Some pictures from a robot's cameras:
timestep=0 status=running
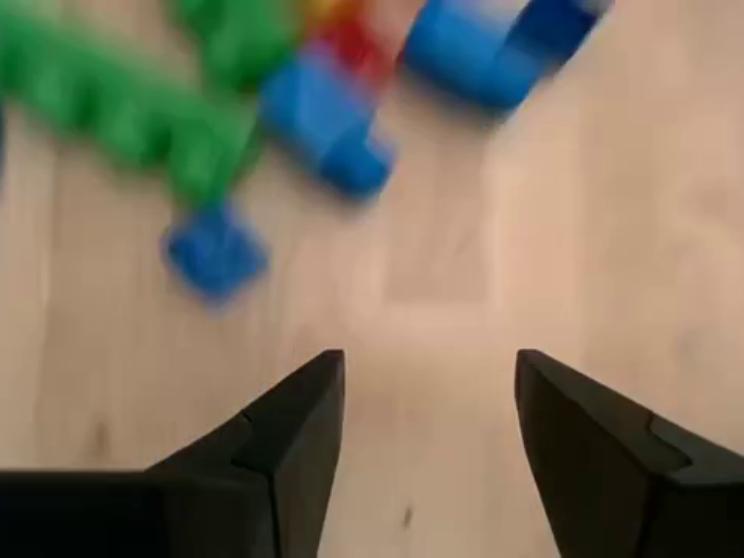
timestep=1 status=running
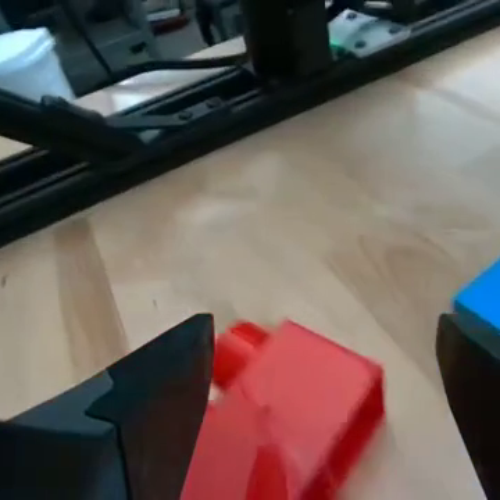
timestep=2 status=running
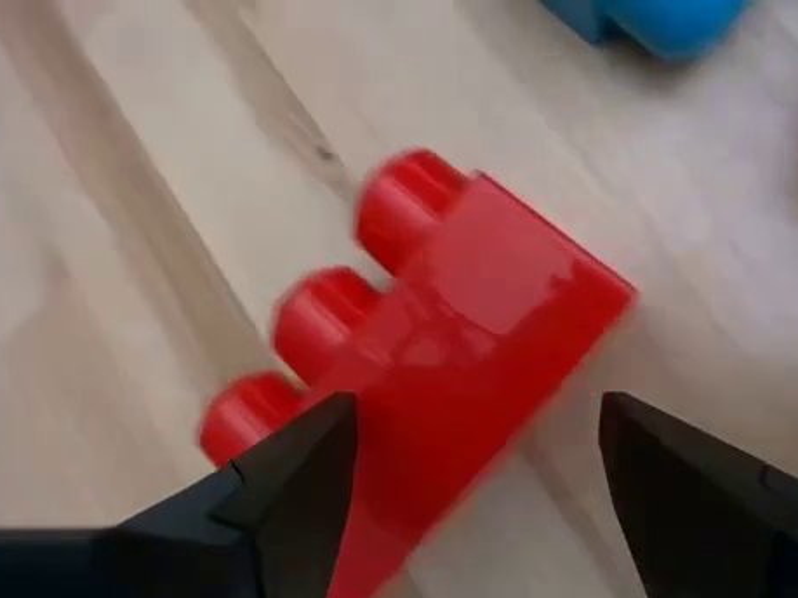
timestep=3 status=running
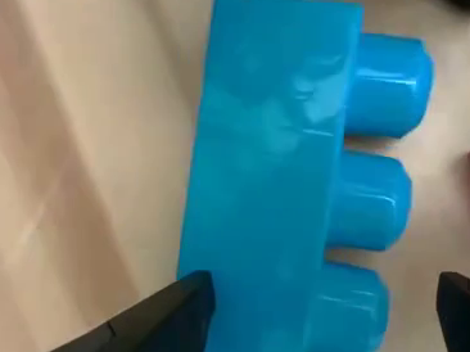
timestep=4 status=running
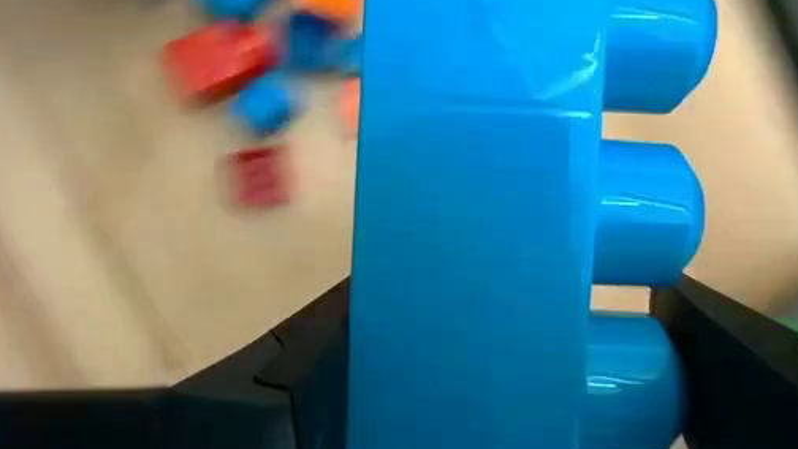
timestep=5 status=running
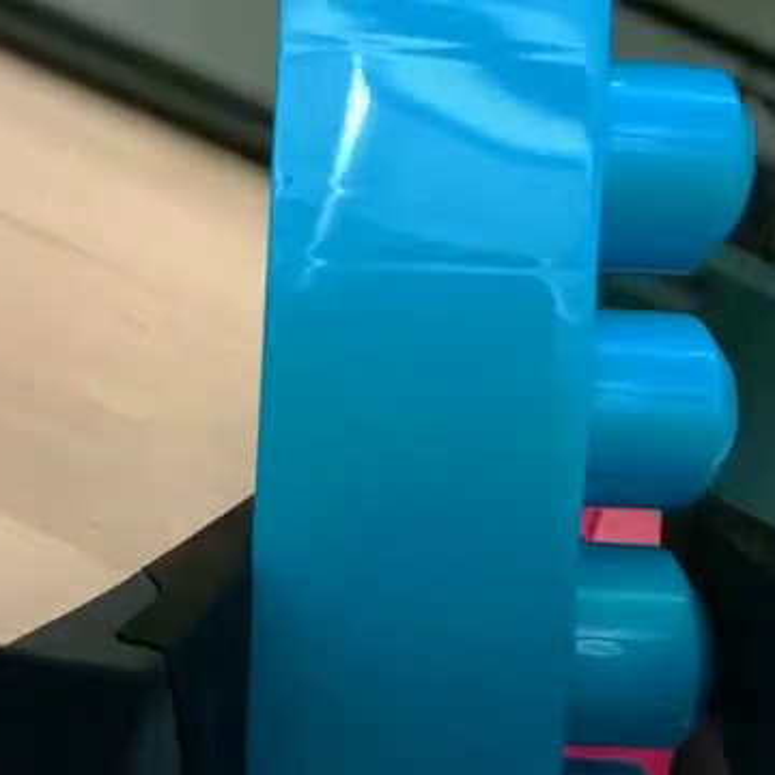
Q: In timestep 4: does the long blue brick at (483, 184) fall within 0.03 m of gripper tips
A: No
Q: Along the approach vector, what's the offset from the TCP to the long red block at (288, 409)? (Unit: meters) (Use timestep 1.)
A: 0.012 m
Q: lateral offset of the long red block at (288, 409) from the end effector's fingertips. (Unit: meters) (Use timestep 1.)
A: Left by 0.009 m
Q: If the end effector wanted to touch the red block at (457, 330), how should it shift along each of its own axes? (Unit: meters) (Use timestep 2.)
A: Left by 0.004 m, then up by 0.016 m, then forward by 0.001 m
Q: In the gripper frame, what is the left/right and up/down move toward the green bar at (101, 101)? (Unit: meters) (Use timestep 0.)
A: Left by 0.122 m, then up by 0.054 m
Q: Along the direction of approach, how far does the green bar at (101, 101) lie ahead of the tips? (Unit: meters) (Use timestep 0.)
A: 0.113 m
